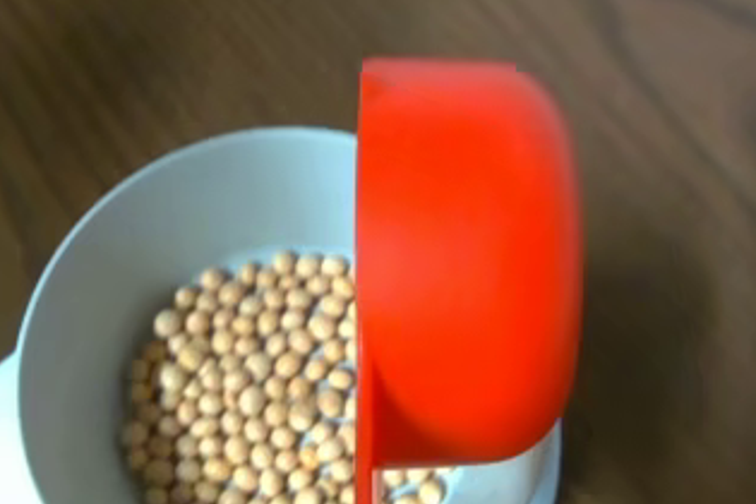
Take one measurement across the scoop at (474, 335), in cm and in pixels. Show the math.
Actual size ≈ 2.8 cm
Endpoints: (357, 334), (576, 336)
Apparent size = sqrt((576 - 357)^2 + (336 - 334)^2) = 219 px
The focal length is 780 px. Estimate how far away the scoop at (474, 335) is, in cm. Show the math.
Depth = focal length * actual size / apparent size = 780 * 2.8 / 219 = 10.0 cm
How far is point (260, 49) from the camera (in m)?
0.300
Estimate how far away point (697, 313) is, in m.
0.272
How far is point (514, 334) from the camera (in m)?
0.095
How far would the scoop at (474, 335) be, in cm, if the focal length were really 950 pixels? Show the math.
Depth = focal length * actual size / apparent size = 950 * 2.8 / 219 = 12.1 cm
